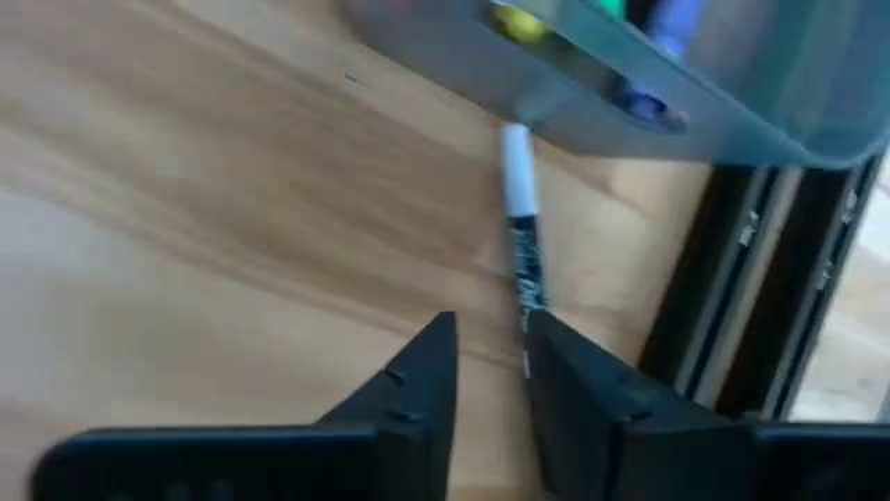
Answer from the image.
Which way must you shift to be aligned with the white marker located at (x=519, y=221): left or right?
Pretty sure it's right.
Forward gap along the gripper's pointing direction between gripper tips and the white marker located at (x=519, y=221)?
Close to 0.060 m.
